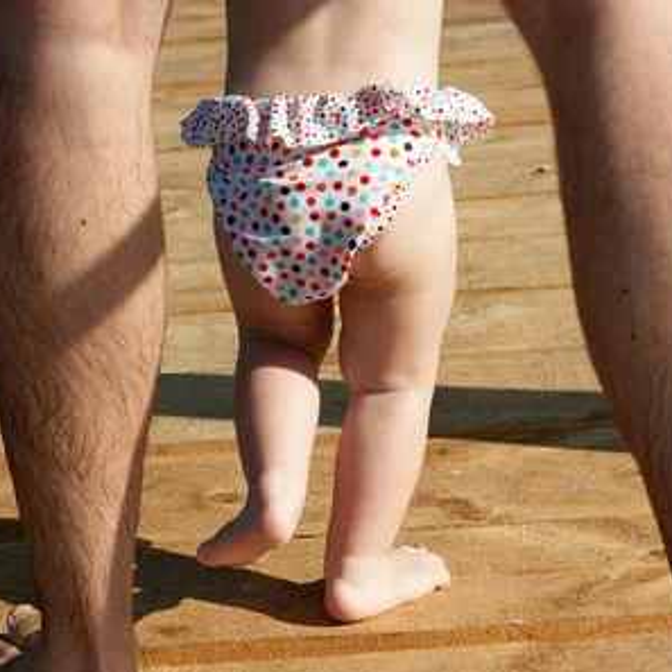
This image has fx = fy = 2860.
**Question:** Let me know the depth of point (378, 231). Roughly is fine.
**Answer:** 1.9 m.

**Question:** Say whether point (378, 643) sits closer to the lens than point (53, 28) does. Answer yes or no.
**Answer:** No.

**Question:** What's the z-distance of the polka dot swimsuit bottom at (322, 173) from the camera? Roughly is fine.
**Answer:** 1.9 m.

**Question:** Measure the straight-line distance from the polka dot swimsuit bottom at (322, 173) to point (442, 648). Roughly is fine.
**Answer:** 0.3 m.

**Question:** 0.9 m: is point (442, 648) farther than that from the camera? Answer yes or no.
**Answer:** Yes.

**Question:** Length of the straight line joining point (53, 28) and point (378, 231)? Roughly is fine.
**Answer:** 0.3 m.

